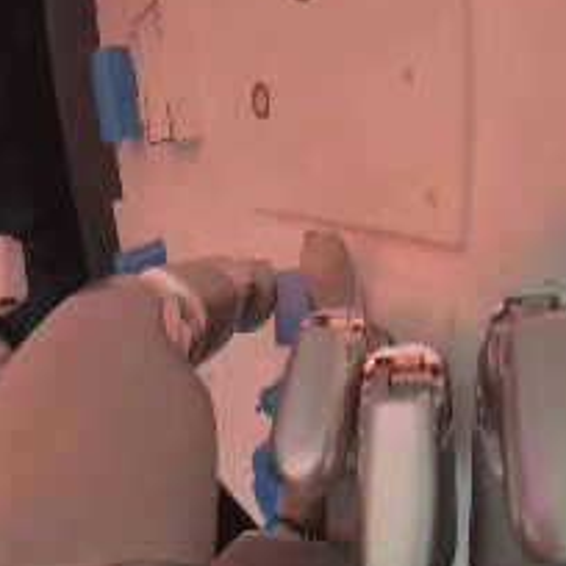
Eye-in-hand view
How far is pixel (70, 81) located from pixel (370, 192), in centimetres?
48.7 centimetres.
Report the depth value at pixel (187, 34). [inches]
7.5 inches.
